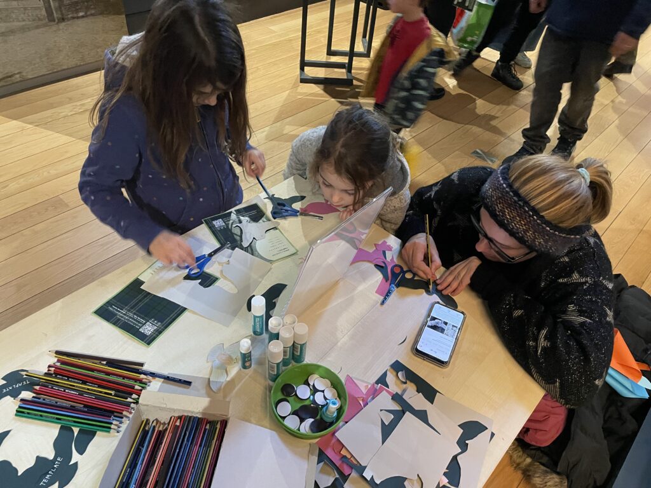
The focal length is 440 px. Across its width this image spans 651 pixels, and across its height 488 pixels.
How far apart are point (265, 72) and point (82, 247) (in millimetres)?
1845

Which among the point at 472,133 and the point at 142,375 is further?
the point at 472,133

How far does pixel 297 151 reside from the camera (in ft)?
4.61

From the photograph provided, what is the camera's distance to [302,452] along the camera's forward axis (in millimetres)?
781

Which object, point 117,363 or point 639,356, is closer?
point 117,363

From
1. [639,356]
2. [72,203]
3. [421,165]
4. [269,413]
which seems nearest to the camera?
[269,413]

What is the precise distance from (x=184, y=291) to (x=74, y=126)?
78.6 inches

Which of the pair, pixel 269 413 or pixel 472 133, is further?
pixel 472 133

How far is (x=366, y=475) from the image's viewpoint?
2.54 ft

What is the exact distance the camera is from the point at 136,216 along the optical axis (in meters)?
1.07

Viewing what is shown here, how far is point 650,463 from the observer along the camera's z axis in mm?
1294

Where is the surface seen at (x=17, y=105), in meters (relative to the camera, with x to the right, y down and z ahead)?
(-1.79, -0.81, 2.58)

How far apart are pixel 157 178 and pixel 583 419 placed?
1.43 meters

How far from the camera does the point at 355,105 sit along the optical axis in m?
1.32

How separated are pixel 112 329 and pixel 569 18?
2.32 metres

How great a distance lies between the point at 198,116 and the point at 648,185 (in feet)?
9.25

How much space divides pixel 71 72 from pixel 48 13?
0.36m

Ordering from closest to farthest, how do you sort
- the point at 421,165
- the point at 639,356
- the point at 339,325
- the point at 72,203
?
the point at 339,325, the point at 639,356, the point at 72,203, the point at 421,165

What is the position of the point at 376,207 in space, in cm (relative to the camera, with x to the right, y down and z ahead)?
(11, -8, 98)

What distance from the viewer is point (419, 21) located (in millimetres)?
1839

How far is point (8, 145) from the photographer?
2.33m

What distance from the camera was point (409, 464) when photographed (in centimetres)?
80

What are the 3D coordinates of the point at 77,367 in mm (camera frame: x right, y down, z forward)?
(-461, 230, 823)
